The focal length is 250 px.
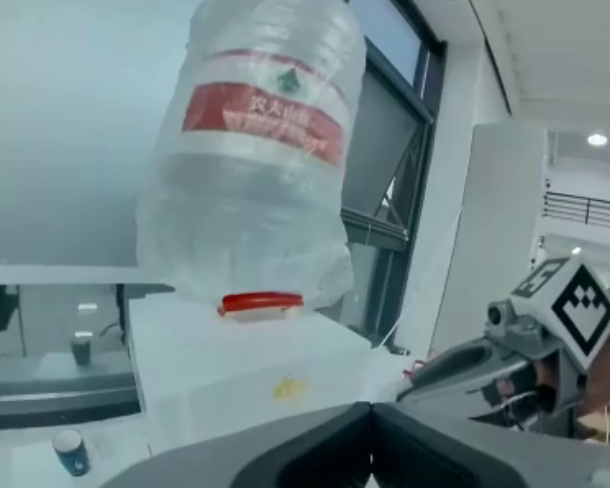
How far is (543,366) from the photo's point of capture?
0.111 m

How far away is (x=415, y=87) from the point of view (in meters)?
1.507

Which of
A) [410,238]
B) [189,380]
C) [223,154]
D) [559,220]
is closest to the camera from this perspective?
[189,380]

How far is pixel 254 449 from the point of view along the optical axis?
6.0cm

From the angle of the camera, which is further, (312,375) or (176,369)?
(312,375)

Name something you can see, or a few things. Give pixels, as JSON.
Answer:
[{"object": "small cup", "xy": [71, 451]}]

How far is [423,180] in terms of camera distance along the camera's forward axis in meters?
1.433

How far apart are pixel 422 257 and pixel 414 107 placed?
0.910m

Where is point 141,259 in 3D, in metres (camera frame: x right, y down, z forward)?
(-0.204, 0.014, 0.299)

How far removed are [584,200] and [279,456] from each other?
29.537 feet

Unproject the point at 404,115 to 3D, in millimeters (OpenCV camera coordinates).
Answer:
(546, -786, 1338)

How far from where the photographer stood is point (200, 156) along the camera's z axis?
260 millimetres

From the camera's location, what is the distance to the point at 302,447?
0.194 ft

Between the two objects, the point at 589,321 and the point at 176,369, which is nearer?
the point at 589,321

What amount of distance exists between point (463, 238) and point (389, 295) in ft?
1.932

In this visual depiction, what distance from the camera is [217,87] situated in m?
0.257

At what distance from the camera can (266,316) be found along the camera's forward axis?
316 mm

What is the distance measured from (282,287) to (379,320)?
4.544 feet
